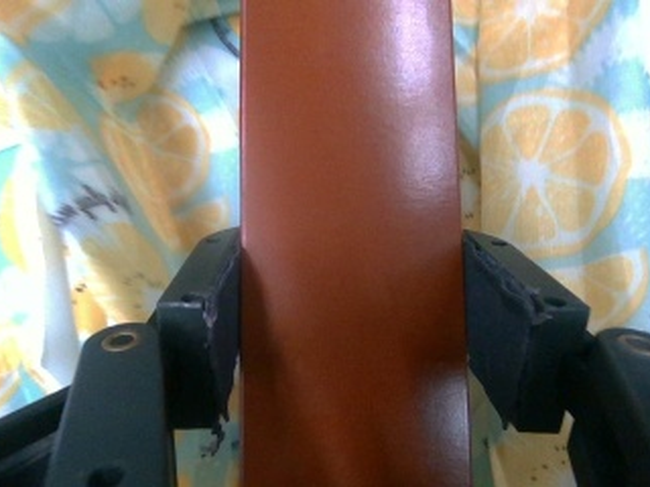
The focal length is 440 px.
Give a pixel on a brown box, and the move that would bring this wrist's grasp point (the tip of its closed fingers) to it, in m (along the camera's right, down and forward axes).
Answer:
(350,244), offset (0.001, -0.006, -0.022)

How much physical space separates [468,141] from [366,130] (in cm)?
8.3

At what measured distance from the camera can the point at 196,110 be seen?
0.172 metres

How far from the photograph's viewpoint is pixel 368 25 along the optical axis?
0.096 meters

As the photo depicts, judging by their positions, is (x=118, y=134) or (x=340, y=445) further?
(x=118, y=134)

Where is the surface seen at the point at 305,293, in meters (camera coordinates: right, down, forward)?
(-0.004, 0.010, 0.089)

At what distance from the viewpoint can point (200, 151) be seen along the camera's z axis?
0.562ft

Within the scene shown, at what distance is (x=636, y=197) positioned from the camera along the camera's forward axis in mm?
110

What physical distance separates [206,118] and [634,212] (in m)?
0.144

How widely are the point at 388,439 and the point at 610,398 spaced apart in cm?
4.1

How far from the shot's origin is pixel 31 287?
0.144 metres

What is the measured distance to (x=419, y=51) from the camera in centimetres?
9.6

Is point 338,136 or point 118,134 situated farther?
point 118,134

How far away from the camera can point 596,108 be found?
12.0 cm

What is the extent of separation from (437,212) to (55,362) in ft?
0.416

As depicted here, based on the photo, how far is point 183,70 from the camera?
0.564ft

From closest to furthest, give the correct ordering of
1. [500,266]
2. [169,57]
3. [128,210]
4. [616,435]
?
[616,435], [500,266], [128,210], [169,57]

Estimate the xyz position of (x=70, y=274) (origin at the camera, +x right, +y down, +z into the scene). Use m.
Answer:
(-0.086, 0.011, 0.145)
